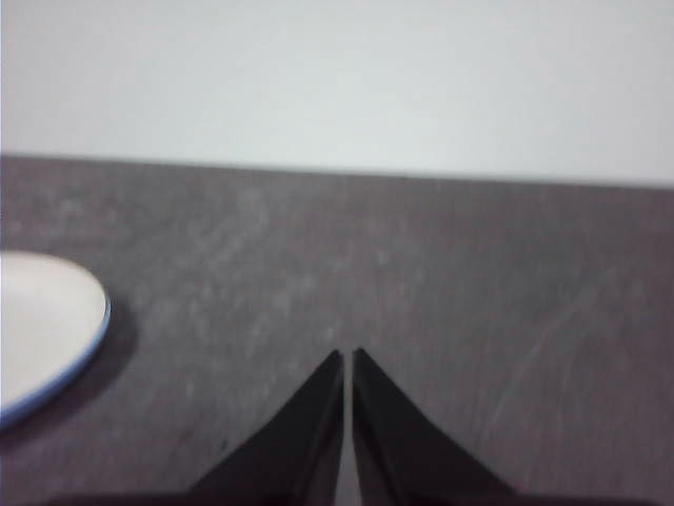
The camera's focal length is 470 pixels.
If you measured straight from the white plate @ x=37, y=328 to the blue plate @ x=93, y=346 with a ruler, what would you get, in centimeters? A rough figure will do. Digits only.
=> 8
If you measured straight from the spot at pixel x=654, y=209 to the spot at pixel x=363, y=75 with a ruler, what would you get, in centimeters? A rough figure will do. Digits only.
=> 41
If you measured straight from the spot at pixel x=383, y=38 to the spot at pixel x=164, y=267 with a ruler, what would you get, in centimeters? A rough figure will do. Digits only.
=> 41
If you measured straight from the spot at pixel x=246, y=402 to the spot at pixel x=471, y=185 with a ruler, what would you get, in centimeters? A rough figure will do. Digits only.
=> 47
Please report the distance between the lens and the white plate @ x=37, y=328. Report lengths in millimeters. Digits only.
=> 353
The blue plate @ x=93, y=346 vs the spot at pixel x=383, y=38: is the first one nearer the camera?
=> Yes
